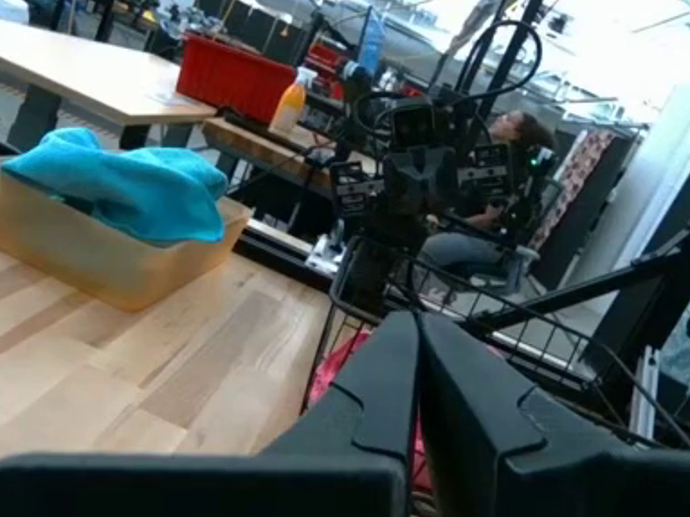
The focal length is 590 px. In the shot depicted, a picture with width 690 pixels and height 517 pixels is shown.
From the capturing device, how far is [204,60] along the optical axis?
2039 millimetres

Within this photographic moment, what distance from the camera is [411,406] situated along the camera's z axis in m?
0.071

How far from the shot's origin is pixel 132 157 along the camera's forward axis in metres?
0.535

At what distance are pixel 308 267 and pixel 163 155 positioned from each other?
0.807 feet

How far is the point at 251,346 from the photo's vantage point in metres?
0.550

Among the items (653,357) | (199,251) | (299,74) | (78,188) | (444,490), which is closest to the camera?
(444,490)

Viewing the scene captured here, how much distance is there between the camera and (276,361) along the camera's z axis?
54.4cm

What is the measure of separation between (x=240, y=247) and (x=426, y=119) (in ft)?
1.016

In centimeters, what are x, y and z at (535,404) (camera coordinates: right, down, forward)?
(2.3, 1.7, 6.9)

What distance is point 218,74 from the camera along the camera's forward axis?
2.040 meters

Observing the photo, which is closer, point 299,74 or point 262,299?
point 262,299

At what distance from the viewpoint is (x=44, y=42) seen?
1804 millimetres

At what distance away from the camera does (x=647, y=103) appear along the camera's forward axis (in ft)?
16.325

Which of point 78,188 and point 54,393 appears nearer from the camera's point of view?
point 54,393

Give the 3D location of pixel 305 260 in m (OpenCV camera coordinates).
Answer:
(-0.053, 0.002, 0.798)

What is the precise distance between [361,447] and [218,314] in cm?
54.1

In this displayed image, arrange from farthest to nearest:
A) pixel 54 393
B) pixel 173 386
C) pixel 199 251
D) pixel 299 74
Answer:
pixel 299 74 → pixel 199 251 → pixel 173 386 → pixel 54 393

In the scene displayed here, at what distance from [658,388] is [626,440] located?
0.094 meters

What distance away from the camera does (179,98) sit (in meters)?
1.917

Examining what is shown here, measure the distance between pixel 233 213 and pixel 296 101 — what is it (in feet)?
4.322

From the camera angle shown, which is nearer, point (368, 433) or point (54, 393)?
point (368, 433)

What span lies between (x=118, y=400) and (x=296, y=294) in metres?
0.331

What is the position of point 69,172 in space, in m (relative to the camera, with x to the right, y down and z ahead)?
(-0.235, -0.074, 0.504)
